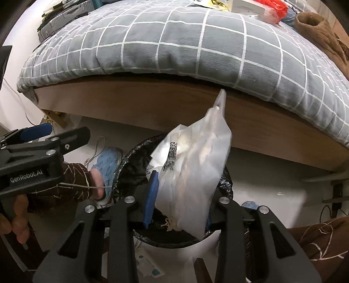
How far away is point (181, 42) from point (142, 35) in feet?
0.164

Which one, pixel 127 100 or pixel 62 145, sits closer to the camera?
pixel 62 145

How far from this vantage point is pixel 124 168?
0.310 metres

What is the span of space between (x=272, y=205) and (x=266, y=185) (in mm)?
108

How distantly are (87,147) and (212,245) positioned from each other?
2.560ft

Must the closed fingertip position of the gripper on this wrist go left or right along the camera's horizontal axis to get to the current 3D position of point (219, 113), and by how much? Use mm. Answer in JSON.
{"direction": "right", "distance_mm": 33}

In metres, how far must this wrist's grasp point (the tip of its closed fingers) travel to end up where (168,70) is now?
0.126

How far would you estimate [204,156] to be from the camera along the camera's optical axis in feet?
0.296

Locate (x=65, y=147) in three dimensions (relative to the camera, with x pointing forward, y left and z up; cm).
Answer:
(7.9, 8.8, -0.4)

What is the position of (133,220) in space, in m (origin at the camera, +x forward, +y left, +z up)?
(0.061, 0.024, -0.043)

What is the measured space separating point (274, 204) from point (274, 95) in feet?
1.936

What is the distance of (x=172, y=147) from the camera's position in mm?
111

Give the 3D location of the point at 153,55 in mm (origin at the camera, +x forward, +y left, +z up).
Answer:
(131, 29, 100)

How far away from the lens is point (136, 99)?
0.800 ft

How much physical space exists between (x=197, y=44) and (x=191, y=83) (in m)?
0.071

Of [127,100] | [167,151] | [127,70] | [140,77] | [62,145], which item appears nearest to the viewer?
[62,145]

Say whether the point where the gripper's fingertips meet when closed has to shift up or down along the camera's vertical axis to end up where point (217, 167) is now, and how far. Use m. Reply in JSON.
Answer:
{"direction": "up", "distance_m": 0.019}

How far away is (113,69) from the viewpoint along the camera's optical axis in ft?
0.498

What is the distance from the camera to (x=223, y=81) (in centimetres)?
14.1

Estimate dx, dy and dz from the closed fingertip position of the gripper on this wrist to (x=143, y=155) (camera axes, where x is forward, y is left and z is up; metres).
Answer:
(0.216, 0.092, 0.000)

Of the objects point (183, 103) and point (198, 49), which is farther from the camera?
point (183, 103)

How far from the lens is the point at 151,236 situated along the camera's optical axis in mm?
248

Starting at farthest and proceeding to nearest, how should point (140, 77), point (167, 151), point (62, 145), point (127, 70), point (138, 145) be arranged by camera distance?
point (138, 145) > point (140, 77) > point (127, 70) > point (167, 151) > point (62, 145)

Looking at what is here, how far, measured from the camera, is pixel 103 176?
0.478 metres

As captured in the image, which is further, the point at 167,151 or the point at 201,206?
the point at 167,151

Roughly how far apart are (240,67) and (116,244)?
17.6 centimetres

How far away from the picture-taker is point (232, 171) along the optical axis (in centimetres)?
53.8
